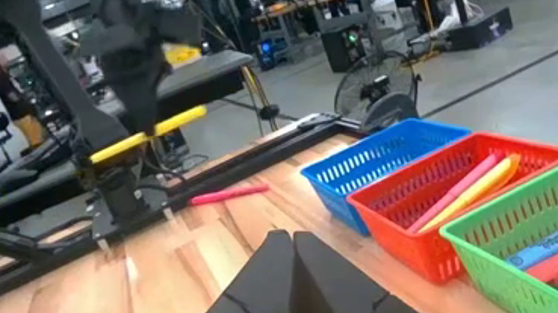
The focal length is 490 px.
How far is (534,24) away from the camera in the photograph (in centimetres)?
457.2

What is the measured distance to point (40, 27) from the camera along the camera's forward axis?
687 mm

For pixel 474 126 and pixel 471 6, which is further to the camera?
pixel 471 6

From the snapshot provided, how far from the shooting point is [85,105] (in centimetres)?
69.1

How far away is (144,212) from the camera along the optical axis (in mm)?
744

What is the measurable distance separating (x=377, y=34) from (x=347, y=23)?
369mm

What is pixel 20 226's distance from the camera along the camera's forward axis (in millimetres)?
1039

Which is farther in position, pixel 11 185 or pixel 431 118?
pixel 431 118

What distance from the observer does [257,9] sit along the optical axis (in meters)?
5.205

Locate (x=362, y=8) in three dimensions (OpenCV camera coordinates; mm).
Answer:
(863, -1553, 5247)

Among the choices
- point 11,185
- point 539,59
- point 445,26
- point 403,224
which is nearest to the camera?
point 403,224

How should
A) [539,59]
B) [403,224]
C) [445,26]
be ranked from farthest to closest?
1. [445,26]
2. [539,59]
3. [403,224]

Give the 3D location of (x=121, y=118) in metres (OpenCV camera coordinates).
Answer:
(-0.278, -0.066, 0.846)

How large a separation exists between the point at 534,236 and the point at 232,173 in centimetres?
49.5

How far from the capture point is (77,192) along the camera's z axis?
1048 millimetres

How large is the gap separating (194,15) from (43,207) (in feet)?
2.357

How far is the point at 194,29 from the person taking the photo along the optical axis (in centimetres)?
53.3

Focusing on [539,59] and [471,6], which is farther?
[471,6]

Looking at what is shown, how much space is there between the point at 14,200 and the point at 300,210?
0.719 meters

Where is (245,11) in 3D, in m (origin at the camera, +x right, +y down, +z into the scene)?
(-0.360, -1.528, 5.190)

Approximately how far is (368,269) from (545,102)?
2892 millimetres

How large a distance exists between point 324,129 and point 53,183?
23.64 inches

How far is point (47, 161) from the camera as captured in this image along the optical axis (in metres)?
1.124
